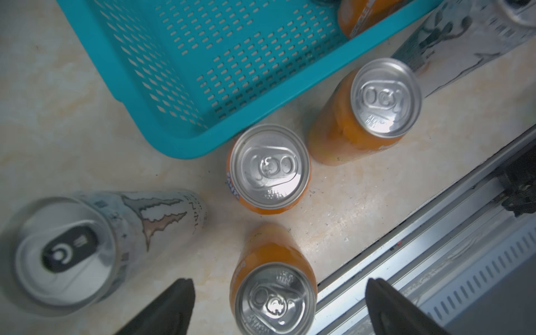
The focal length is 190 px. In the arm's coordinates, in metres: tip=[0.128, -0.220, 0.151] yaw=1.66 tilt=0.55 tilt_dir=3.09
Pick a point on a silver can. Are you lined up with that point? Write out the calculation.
Silver can: at (77, 242)
Where the gripper would land: (269, 260)
Offset right in the image ~ -0.093 m
Offset up in the image ~ 0.020 m
Image right, in the arm's axes = (cos(yaw), sin(yaw)) = (cos(1.66), sin(1.66)) = (-0.089, 0.996)
Image up, in the arm's axes = (-sin(yaw), cos(yaw)) = (-0.996, -0.089)
Move = offset right * image right + offset up * image up = -0.093 * (-0.089, 0.996) + 0.020 * (-0.996, -0.089) = (-0.012, -0.094) m
New position = tip + move = (0.128, -0.220) + (-0.012, -0.094) = (0.116, -0.314) m
Length of the move = sqrt((-0.012)**2 + (-0.094)**2) = 0.095 m
Lined up (within 0.02 m)? 0.095 >= 0.02, so no
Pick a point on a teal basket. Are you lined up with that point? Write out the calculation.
Teal basket: at (201, 64)
Where the gripper would land: (269, 260)
Offset right in the image ~ -0.078 m
Offset up in the image ~ 0.190 m
Image right, in the arm's axes = (cos(yaw), sin(yaw)) = (cos(1.66), sin(1.66)) = (-0.089, 0.996)
Image up, in the arm's axes = (-sin(yaw), cos(yaw)) = (-0.996, -0.089)
Move = offset right * image right + offset up * image up = -0.078 * (-0.089, 0.996) + 0.190 * (-0.996, -0.089) = (-0.182, -0.095) m
New position = tip + move = (0.128, -0.220) + (-0.182, -0.095) = (-0.054, -0.315) m
Length of the move = sqrt((-0.182)**2 + (-0.095)**2) = 0.205 m
Lined up (within 0.02 m)? 0.205 >= 0.02, so no
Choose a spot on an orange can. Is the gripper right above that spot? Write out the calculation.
Orange can: at (371, 110)
Where the gripper would land: (269, 260)
Offset right in the image ~ 0.070 m
Offset up in the image ~ 0.095 m
Image right, in the arm's axes = (cos(yaw), sin(yaw)) = (cos(1.66), sin(1.66)) = (-0.089, 0.996)
Image up, in the arm's axes = (-sin(yaw), cos(yaw)) = (-0.996, -0.089)
Move = offset right * image right + offset up * image up = 0.070 * (-0.089, 0.996) + 0.095 * (-0.996, -0.089) = (-0.101, 0.061) m
New position = tip + move = (0.128, -0.220) + (-0.101, 0.061) = (0.027, -0.159) m
Length of the move = sqrt((-0.101)**2 + 0.061**2) = 0.118 m
Lined up (within 0.02 m)? 0.118 >= 0.02, so no
